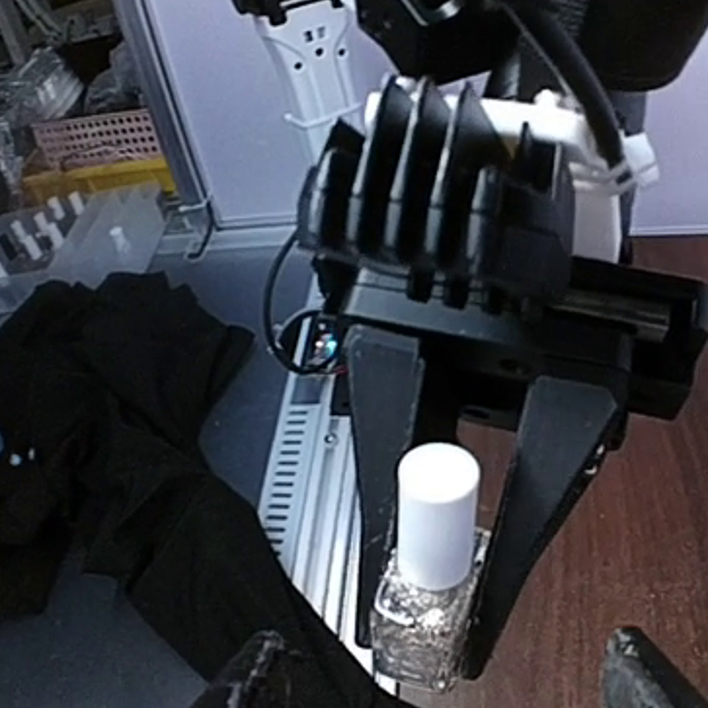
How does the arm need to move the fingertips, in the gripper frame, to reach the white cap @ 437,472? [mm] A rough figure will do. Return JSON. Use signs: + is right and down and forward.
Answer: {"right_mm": -1, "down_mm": -10, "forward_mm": 38}
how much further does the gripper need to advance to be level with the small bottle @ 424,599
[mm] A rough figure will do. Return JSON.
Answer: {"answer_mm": 33}
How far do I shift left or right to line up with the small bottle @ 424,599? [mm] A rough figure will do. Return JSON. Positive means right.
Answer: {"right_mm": -4}
